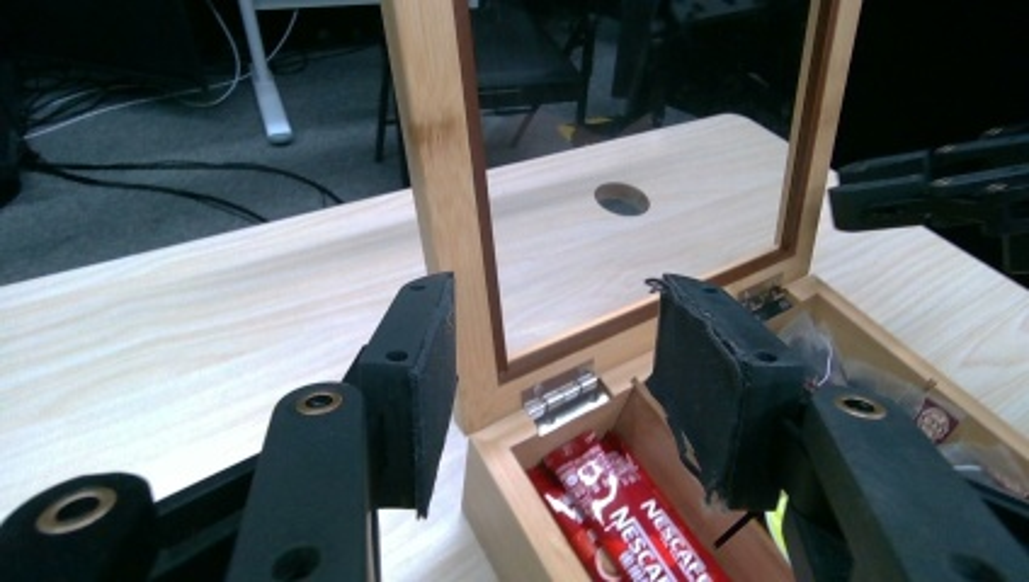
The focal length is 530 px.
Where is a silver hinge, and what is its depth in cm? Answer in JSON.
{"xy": [566, 394], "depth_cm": 23.1}
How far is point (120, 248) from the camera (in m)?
1.214
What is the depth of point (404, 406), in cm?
7.5
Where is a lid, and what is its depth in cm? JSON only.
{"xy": [520, 236], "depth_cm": 20.5}
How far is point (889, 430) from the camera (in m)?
0.063
